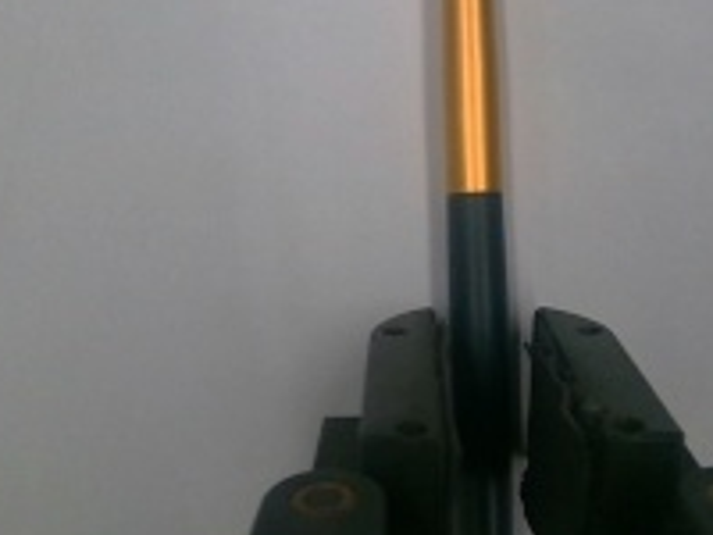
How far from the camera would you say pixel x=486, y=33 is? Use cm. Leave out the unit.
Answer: 10.5
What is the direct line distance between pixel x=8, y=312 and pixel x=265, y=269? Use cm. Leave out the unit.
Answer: 3.8
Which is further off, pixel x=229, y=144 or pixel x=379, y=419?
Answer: pixel x=229, y=144
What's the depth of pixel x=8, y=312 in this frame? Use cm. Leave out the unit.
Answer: 11.5
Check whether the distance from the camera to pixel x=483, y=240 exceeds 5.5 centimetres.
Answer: yes
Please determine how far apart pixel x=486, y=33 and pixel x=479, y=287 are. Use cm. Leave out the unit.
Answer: 3.6
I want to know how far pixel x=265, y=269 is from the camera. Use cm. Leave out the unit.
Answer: 11.1
